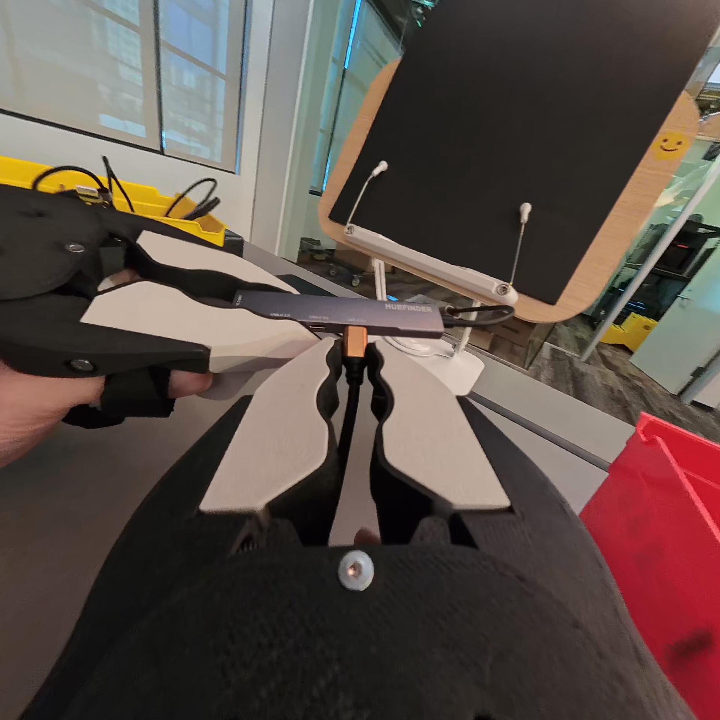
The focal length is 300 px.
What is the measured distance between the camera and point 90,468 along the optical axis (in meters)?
0.181

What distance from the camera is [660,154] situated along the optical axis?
271mm

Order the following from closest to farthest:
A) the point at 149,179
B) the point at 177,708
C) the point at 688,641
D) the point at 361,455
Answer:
1. the point at 177,708
2. the point at 688,641
3. the point at 361,455
4. the point at 149,179

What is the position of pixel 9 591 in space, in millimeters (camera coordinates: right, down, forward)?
(-149, 98, 128)

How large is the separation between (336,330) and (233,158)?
365.7cm

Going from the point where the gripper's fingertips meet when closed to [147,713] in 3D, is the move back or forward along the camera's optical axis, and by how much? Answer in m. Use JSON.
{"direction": "back", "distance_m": 0.108}

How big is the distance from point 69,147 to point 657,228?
6.749m

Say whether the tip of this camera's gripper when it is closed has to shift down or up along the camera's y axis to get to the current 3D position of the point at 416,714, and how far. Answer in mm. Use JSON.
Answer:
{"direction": "down", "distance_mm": 50}

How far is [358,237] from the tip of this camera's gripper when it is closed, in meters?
0.253

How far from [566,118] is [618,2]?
0.147 metres

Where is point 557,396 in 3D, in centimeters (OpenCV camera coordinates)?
(30.5, 5.6, 46.6)

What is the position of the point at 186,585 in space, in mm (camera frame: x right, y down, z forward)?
(-28, 36, 49)

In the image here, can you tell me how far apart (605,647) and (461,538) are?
0.024 meters

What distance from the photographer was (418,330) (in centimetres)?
15.1

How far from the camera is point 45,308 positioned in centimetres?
9.8

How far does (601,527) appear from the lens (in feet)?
0.694

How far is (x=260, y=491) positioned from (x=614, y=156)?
1.329ft

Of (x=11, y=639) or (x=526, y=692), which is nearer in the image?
(x=526, y=692)

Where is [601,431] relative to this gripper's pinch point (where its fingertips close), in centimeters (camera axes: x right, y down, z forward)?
(32.6, 10.2, 26.1)

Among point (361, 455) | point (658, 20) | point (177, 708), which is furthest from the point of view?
point (658, 20)

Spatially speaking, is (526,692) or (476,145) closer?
(526,692)

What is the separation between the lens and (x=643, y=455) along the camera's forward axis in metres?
0.196

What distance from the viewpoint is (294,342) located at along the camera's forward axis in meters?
0.141

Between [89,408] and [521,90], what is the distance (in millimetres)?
478

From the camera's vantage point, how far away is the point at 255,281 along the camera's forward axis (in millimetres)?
155

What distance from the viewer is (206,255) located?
6.03 inches

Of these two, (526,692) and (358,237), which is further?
(358,237)
